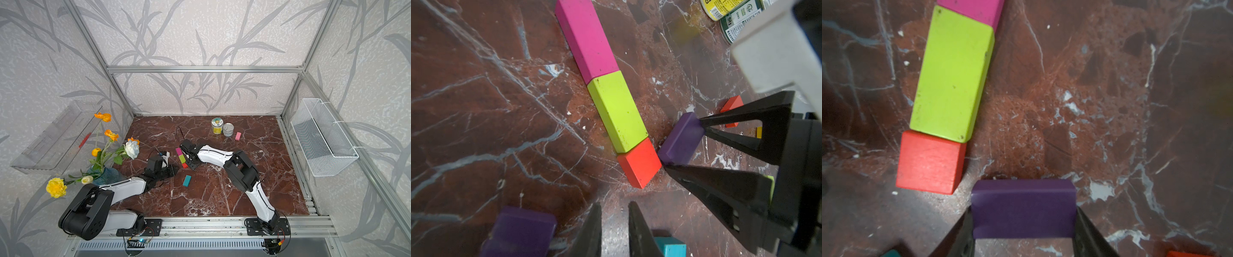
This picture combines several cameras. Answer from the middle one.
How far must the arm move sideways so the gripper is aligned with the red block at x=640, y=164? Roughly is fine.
right 21mm
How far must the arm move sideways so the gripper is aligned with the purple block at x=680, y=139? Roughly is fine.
right 67mm
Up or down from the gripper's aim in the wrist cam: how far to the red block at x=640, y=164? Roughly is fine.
up 9mm
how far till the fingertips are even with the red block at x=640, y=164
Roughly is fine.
32mm
